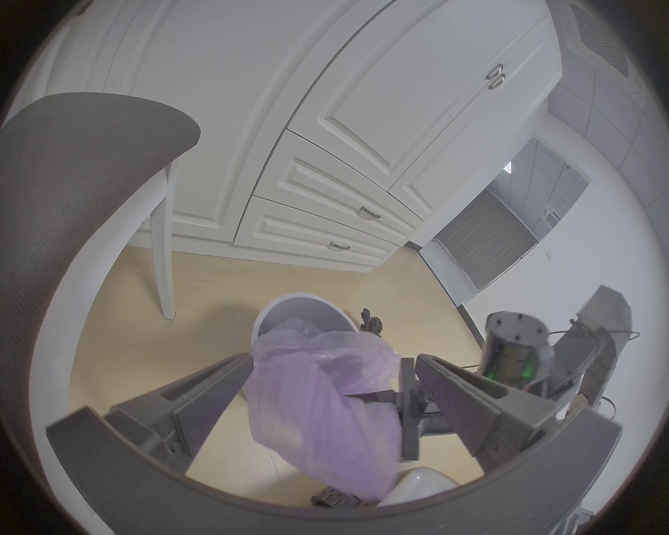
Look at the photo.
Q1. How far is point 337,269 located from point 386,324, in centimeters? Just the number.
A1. 37.3

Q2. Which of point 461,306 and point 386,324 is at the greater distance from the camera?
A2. point 461,306

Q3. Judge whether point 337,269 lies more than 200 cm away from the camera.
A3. no

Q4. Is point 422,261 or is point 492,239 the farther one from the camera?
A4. point 492,239

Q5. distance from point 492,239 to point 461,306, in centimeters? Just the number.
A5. 368.5

